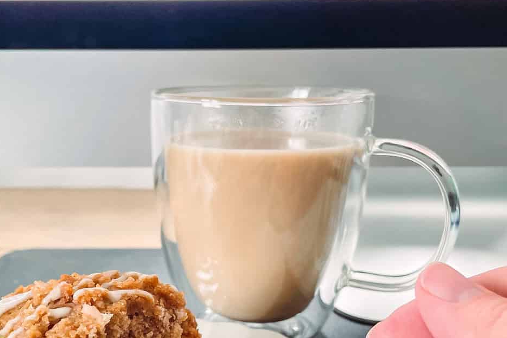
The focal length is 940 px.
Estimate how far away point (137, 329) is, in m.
0.29
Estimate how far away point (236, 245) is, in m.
0.36
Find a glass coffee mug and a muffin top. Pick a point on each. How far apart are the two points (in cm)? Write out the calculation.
Glass coffee mug: pixel (273, 198), depth ≈ 34.5 cm
Muffin top: pixel (50, 332), depth ≈ 27.1 cm
Offset in the image plane ≈ 8.2 cm
Depth offset = 34.5 - 27.1 = 7.4 cm
Straight-line distance = √(offset in the image plane² + depth offset²) = √(8.2² + 7.4²) = 11.0 cm
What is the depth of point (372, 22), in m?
0.35
